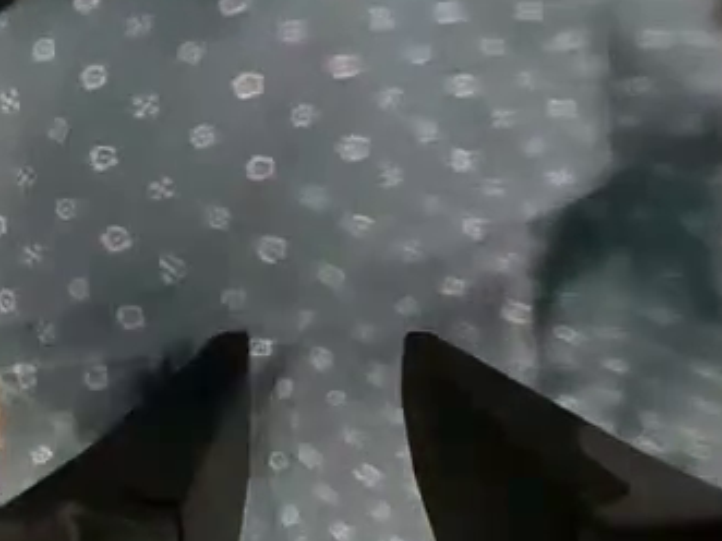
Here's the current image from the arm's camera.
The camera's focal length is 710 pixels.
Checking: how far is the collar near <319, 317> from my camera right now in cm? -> 12.2 cm.
